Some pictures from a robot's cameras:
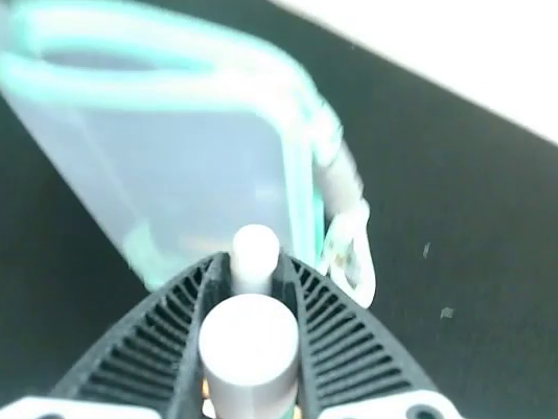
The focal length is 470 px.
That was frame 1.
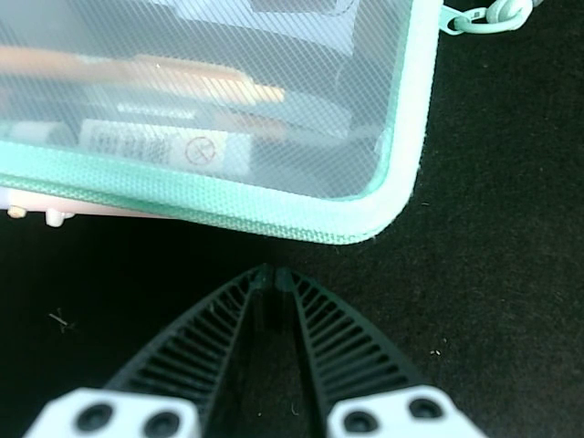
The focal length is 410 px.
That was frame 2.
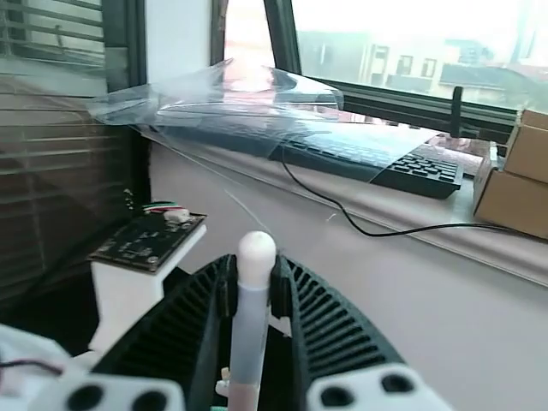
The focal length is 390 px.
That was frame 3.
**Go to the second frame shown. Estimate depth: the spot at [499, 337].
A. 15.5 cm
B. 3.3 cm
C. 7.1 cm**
A.

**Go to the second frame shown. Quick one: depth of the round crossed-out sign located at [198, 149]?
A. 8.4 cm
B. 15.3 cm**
B.

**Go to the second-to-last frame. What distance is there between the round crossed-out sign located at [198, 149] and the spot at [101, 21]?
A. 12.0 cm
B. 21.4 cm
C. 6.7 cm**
C.

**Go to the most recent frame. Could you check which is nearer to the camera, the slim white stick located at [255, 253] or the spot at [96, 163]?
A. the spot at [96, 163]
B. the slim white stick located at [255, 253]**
B.

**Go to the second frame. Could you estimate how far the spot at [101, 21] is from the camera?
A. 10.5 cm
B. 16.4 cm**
B.

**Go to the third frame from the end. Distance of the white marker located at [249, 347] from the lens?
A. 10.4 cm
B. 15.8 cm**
A.

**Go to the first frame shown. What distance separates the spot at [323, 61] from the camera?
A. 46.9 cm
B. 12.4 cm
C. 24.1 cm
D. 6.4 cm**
A.

